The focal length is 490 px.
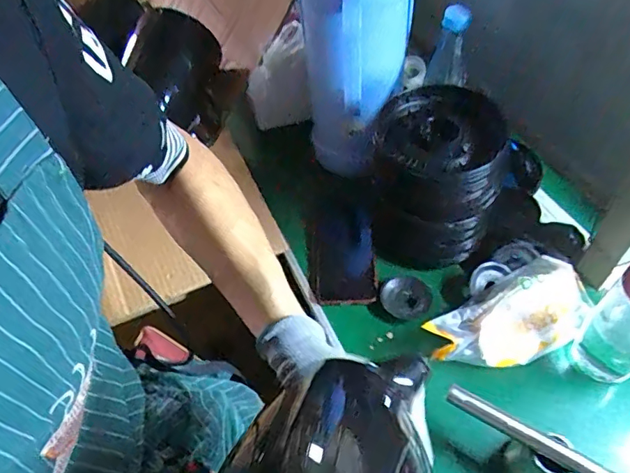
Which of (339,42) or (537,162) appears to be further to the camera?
(537,162)

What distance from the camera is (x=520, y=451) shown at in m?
0.48

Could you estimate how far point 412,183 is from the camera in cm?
57.0

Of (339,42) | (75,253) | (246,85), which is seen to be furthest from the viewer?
(246,85)

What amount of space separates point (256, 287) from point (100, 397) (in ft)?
0.46

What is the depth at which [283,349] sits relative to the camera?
34.7 cm

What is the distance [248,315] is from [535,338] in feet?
1.10

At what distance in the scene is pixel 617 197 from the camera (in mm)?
644

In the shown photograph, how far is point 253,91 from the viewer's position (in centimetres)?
72.7

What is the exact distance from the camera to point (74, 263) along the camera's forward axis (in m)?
0.30

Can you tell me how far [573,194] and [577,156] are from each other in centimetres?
6.4

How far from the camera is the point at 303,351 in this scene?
34.2 cm

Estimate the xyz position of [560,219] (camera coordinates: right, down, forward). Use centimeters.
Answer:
(33.7, -2.4, 67.3)

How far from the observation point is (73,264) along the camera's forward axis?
0.30 meters

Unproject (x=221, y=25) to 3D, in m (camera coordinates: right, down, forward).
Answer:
(-0.142, -0.321, 0.745)

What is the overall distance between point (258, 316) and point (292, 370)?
0.05m

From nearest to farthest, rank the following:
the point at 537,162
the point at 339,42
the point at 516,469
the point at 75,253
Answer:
the point at 75,253
the point at 516,469
the point at 339,42
the point at 537,162

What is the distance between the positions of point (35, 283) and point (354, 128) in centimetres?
44.4

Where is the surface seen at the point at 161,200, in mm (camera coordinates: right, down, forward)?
(-131, -31, 418)

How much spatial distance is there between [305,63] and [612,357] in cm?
50.2

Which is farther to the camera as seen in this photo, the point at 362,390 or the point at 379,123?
the point at 379,123

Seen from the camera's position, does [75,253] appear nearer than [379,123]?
Yes

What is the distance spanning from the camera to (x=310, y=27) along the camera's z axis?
596 mm
